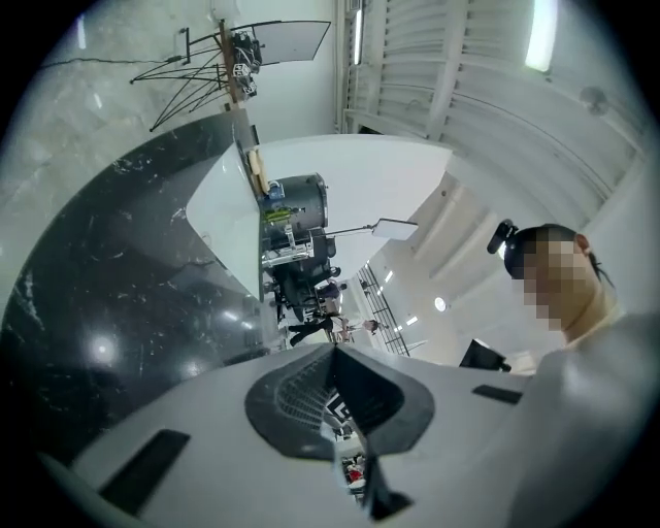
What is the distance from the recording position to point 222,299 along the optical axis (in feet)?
0.72

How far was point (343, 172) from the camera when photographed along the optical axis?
1267 millimetres

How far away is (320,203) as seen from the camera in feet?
5.02

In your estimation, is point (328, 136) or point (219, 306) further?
point (328, 136)

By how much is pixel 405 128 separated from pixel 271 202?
2.34 metres

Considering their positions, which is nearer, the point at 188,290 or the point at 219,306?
the point at 188,290

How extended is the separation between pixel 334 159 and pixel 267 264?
1.07 m

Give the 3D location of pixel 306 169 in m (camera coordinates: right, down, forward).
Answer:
(-0.210, -0.783, 1.140)

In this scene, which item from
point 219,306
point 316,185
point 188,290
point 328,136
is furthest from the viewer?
point 316,185

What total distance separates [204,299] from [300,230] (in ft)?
5.40

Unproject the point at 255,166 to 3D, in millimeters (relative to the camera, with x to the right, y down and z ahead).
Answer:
(-303, -389, 512)

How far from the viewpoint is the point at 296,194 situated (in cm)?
142.8

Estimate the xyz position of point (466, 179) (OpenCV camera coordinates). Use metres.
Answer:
(1.371, -0.877, 1.173)

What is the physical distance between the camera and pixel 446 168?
4.487 ft

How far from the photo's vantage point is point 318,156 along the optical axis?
3.485ft

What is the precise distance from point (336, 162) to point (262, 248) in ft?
3.46

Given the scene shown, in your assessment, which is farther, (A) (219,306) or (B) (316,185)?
(B) (316,185)

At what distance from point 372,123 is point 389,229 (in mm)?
2519

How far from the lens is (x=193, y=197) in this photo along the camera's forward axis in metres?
0.17

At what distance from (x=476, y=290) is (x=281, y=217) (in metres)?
6.08

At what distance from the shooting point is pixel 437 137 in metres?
1.41

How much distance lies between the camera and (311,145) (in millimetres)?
970

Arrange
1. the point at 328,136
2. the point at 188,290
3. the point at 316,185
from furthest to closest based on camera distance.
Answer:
1. the point at 316,185
2. the point at 328,136
3. the point at 188,290
